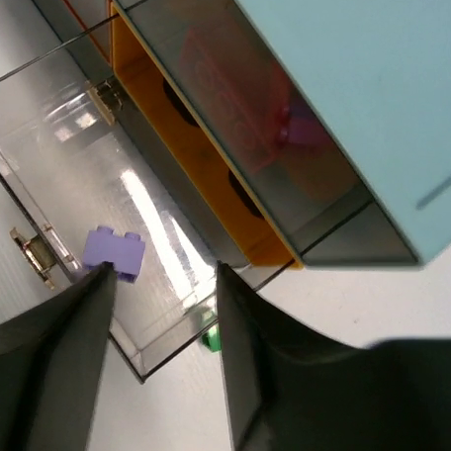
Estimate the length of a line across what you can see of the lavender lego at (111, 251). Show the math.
True size ≈ 3.2 cm
Opposite edges: (85, 245), (141, 260)
Size in the image = √((141 - 85)² + (260 - 245)²) = 58 px
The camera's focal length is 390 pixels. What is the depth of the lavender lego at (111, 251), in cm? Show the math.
Depth = focal length · true size / size in the image = 390 · 3.2 / 58 = 21.5 cm
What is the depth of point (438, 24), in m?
0.122
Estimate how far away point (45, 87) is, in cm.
33.3
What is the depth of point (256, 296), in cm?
10.9
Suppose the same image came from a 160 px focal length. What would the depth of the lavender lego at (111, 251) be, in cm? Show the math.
Depth = focal length · true size / size in the image = 160 · 3.2 / 58 = 8.8 cm
